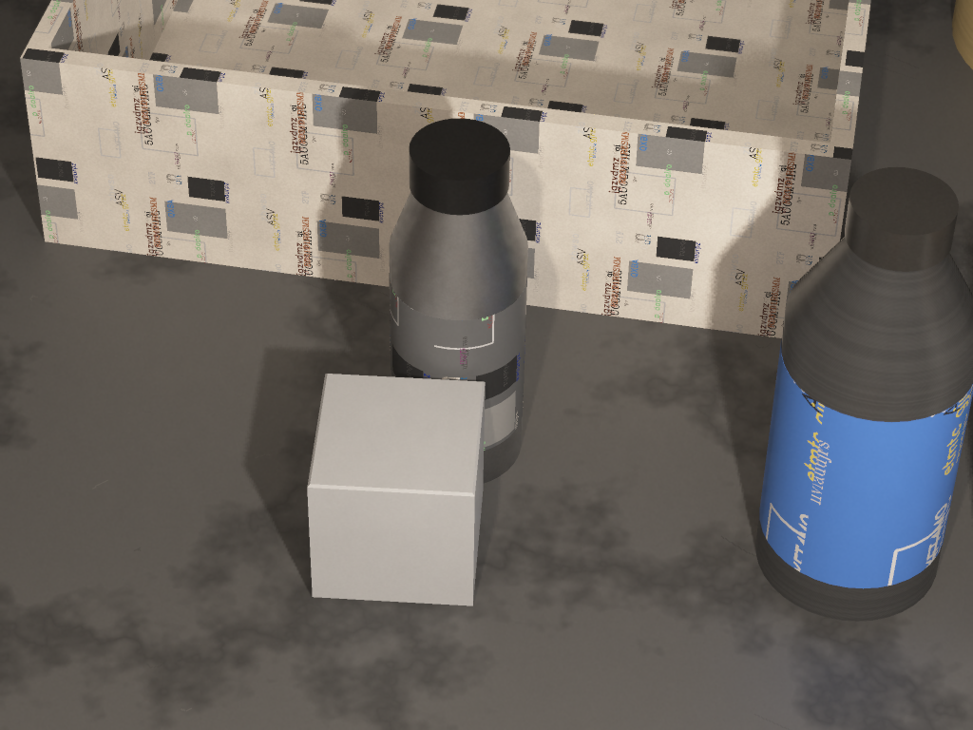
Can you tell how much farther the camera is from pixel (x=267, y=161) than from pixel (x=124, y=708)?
roughly 11.3 centimeters
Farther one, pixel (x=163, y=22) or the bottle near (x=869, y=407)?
pixel (x=163, y=22)
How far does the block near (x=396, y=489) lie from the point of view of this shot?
roughly 74.1 centimeters
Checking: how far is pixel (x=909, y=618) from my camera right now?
roughly 77.3 centimeters
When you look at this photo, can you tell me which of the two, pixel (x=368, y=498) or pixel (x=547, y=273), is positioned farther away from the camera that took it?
pixel (x=547, y=273)
